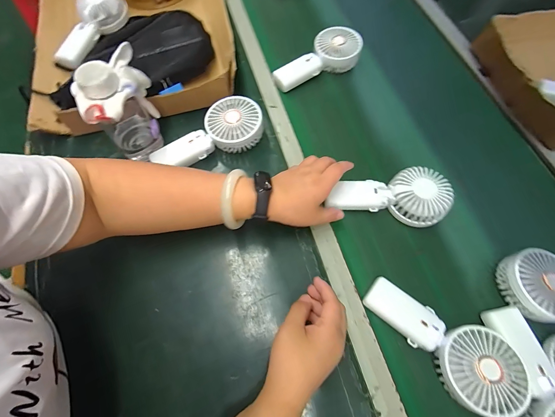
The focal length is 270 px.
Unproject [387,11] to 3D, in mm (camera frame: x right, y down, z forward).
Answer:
(274, -492, 679)

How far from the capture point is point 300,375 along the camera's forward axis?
26.5 cm

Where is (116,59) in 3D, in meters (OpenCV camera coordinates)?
(-0.210, -0.194, 0.355)

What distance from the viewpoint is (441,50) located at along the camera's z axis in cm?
61.4

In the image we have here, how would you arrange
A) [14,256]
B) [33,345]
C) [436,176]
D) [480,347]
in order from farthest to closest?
[436,176], [480,347], [14,256], [33,345]

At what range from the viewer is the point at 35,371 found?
20.4cm

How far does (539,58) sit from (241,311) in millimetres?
791

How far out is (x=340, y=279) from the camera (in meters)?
0.38

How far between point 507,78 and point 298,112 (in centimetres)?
38.9

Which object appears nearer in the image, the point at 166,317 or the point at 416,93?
the point at 166,317

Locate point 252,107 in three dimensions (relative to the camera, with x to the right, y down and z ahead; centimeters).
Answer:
(-3.9, -15.8, 42.7)

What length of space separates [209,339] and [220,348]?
1.7cm

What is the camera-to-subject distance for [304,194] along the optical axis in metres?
0.34

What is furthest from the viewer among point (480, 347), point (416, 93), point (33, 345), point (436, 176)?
point (416, 93)

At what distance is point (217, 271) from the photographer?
14.61 inches

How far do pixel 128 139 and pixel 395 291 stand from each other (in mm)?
446

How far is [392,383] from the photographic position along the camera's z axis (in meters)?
0.32

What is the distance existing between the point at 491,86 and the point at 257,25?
54.4 centimetres

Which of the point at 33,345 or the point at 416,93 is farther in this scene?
the point at 416,93

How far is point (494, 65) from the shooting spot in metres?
0.52

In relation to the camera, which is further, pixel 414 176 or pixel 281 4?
pixel 281 4

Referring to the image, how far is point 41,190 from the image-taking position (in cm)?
23.9

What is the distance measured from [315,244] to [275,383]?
182 mm
